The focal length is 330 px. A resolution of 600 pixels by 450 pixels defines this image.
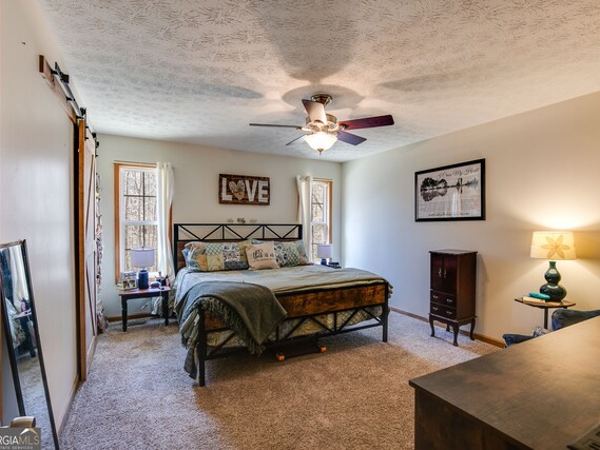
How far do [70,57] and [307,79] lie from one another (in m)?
1.72

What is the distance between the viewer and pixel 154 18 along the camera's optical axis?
6.39ft

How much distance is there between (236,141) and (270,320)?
2.78 m

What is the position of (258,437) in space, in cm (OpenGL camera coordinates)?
(-26, -136, -213)

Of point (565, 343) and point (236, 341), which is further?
point (236, 341)

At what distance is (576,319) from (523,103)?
2.07 metres

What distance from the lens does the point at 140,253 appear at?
4303 millimetres

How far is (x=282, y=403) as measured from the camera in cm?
253

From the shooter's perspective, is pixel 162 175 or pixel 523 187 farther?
pixel 162 175

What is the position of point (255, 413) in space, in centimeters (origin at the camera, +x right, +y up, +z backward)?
(-32, -136, -240)

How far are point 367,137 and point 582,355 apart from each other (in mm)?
3643

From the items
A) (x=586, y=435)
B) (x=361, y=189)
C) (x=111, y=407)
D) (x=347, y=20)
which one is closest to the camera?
(x=586, y=435)

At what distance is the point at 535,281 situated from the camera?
11.0ft

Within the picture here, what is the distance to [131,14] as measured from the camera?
192 cm

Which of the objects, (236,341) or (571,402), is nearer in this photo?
(571,402)

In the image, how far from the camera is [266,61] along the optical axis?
2.40 metres

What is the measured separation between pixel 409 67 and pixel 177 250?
12.8 ft

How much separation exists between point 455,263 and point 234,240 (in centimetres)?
326

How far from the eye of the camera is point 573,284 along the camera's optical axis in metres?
3.06

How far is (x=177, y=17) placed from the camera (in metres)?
1.93

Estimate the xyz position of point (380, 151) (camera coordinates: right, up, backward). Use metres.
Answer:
(1.30, 1.19, -5.31)

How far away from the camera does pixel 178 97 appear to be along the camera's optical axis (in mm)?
3160

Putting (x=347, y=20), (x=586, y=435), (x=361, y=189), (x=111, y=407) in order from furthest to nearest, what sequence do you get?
1. (x=361, y=189)
2. (x=111, y=407)
3. (x=347, y=20)
4. (x=586, y=435)
